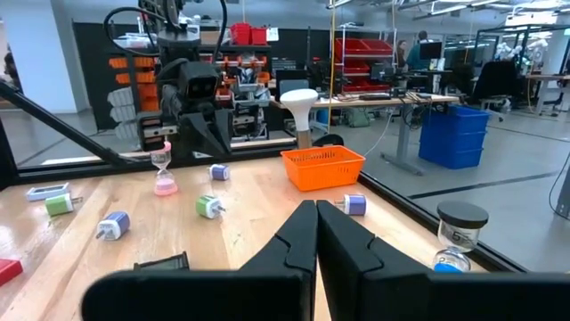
Euclidean the surface at [346, 200]–the surface at [109, 86] (m) ... 4.3
the surface at [346, 200] camera distance (m) ... 0.5
the surface at [149, 238] range from camera (m) ... 0.4
range to the surface at [374, 131] (m) ... 4.4
the surface at [377, 206] camera depth (m) ... 0.5
